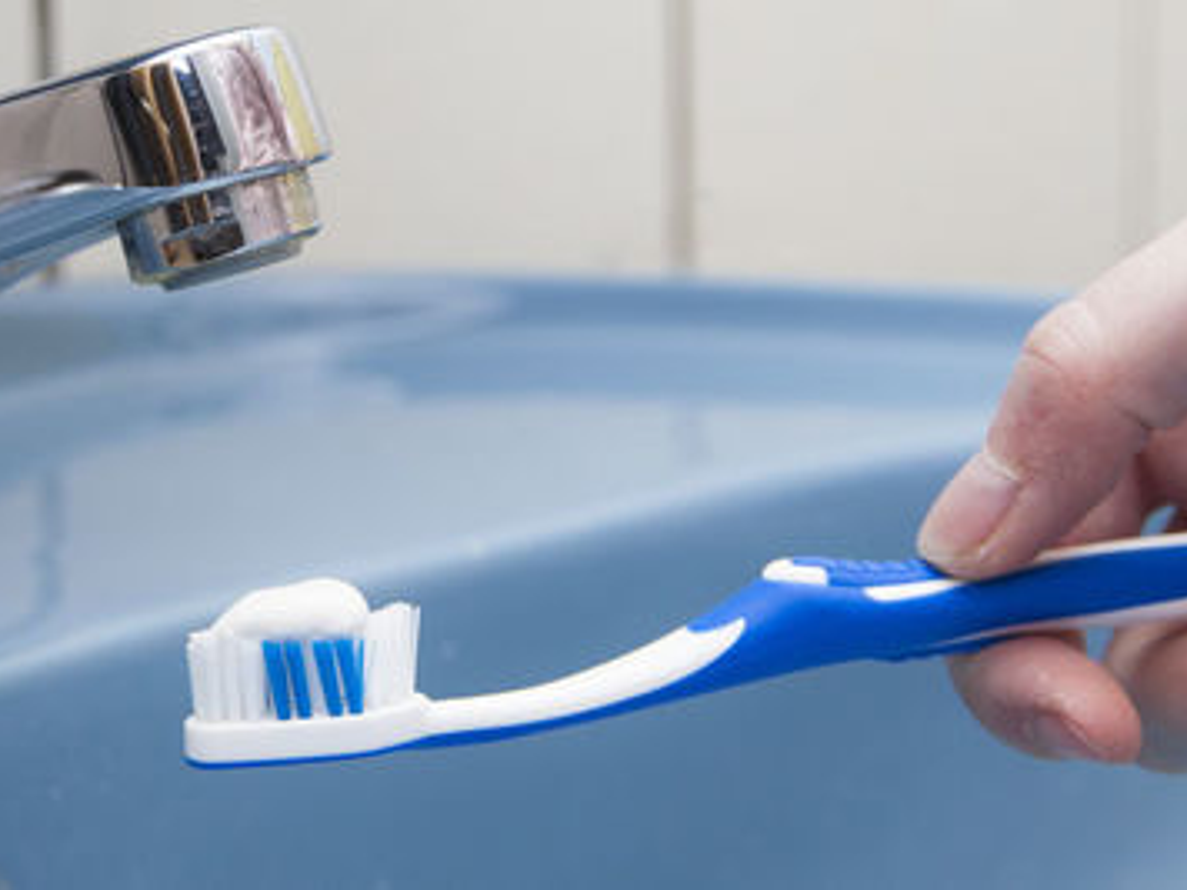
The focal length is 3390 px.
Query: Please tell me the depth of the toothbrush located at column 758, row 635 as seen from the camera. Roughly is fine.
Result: 45 centimeters.
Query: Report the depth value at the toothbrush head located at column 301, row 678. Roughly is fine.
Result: 42 centimeters.
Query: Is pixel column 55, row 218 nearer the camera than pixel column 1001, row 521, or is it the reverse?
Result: Pixel column 55, row 218.
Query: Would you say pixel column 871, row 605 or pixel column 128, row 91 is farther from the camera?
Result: Pixel column 871, row 605.
